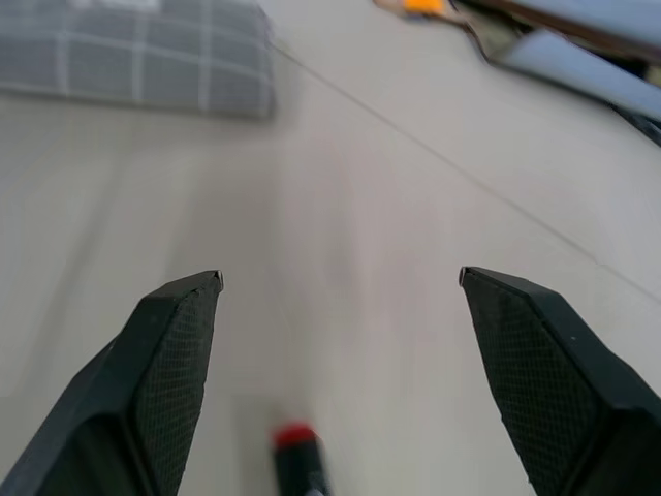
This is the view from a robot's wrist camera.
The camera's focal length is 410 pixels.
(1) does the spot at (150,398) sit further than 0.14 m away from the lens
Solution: Nope
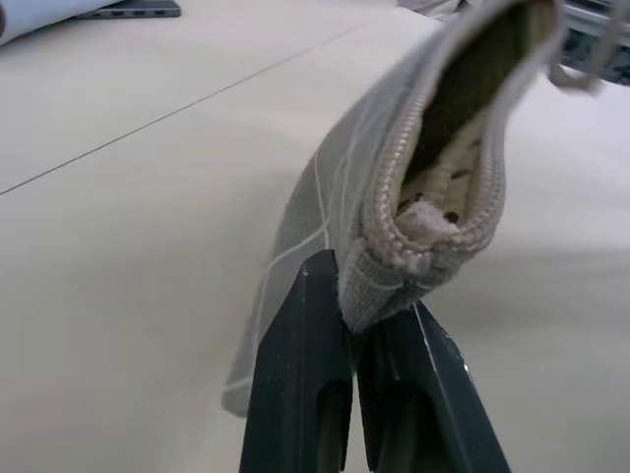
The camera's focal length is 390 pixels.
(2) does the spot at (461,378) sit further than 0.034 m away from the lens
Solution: Yep
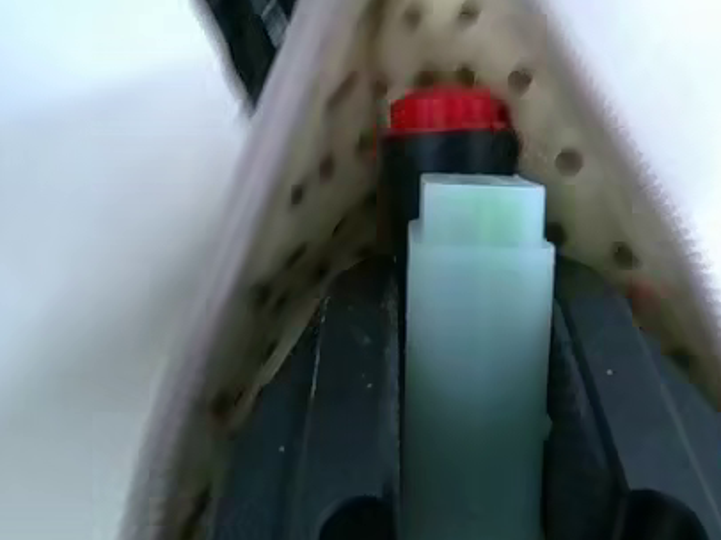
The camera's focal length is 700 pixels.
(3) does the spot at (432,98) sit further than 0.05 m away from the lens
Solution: Yep
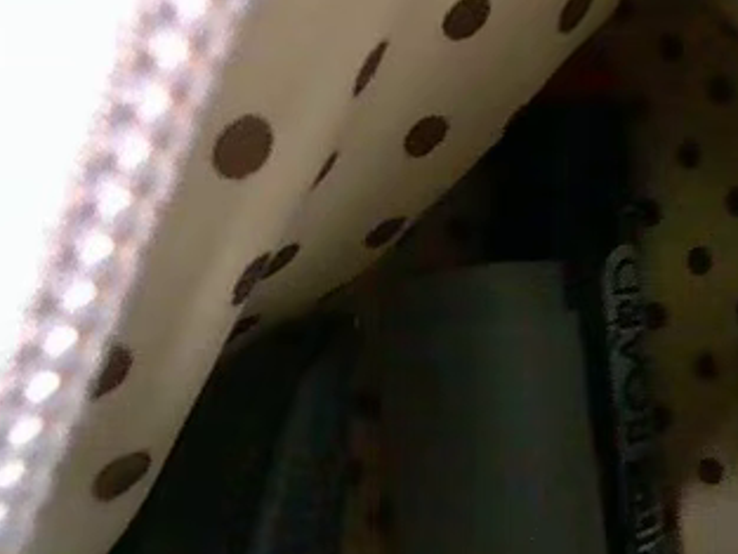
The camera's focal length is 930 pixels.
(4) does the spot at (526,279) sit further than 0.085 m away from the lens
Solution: Yep
